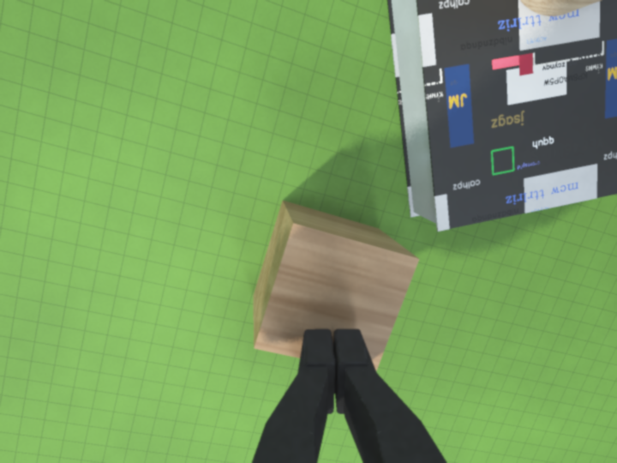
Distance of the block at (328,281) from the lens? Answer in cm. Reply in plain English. Somewhere near 14.1 centimetres.
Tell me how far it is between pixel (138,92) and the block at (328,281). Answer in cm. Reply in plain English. I'd say 10.6 centimetres.
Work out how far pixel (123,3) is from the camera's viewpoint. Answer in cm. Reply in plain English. Around 15.3 centimetres.
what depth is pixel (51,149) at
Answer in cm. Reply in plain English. 16.2 centimetres, roughly.
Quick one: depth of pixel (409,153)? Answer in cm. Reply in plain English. Roughly 17.9 centimetres.
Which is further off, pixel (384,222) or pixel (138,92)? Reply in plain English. Pixel (384,222) is further.
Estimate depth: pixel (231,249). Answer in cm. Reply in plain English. I'd say 18.1 centimetres.
